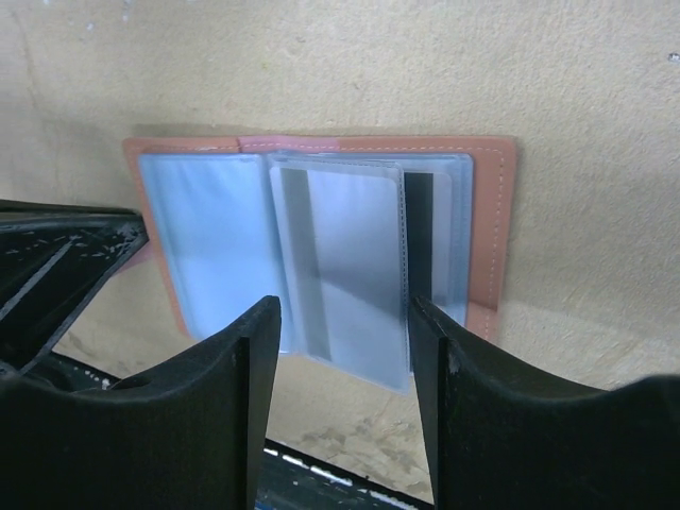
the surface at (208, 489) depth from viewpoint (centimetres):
8
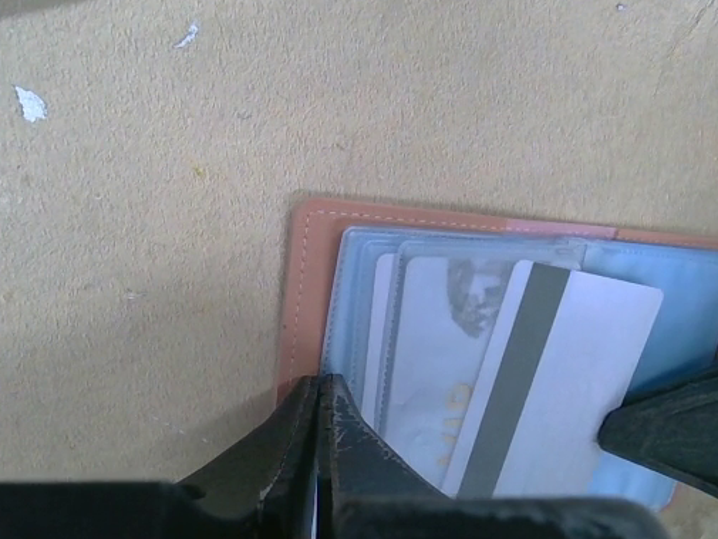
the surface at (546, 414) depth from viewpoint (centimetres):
17
